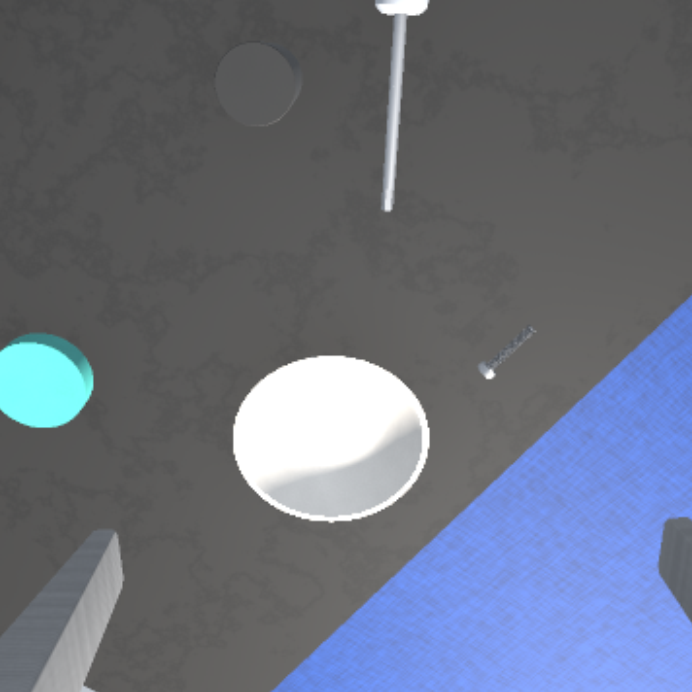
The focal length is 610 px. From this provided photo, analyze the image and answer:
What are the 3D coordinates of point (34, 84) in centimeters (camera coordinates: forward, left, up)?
(25.9, 14.1, 11.8)

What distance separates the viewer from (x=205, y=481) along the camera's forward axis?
360 mm

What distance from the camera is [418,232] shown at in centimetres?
29.5

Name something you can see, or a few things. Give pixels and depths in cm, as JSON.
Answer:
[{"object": "bowl", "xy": [331, 438], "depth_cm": 34.4}, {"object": "cap", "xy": [39, 380], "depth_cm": 31.5}, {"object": "bolt", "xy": [504, 352], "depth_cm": 31.9}]

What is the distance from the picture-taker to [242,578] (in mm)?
394

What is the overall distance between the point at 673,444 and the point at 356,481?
7.07 inches

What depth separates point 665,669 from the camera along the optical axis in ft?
1.439

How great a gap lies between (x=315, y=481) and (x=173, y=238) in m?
0.153

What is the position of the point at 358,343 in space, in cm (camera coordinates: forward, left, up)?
(32.2, -0.6, 0.3)

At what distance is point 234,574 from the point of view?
1.289 ft

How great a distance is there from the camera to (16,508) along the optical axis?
0.367 meters

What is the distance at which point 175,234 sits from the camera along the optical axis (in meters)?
0.293

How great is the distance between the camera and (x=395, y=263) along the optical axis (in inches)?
11.90
